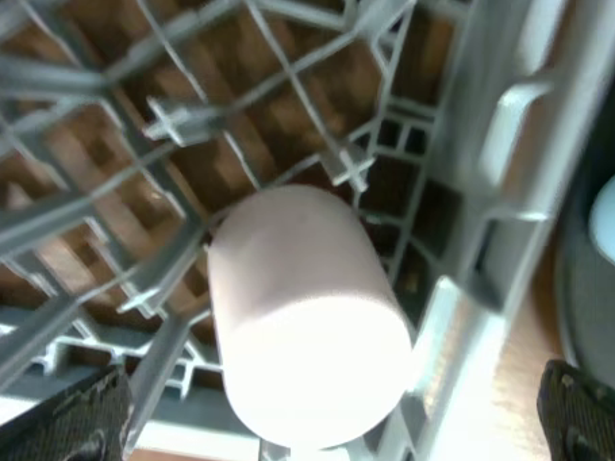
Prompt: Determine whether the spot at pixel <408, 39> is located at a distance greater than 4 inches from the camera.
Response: Yes.

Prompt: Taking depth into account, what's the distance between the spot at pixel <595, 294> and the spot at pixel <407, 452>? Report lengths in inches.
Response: 5.8

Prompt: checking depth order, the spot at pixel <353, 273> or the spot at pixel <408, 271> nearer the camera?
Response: spot at pixel <353, 273>

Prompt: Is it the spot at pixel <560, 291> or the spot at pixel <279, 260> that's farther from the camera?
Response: spot at pixel <560, 291>

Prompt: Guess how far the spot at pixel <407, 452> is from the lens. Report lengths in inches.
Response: 6.7

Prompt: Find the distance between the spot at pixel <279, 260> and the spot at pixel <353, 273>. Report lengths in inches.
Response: 0.9

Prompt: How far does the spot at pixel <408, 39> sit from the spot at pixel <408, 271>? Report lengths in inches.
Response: 4.2

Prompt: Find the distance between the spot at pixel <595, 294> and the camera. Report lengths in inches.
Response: 9.2

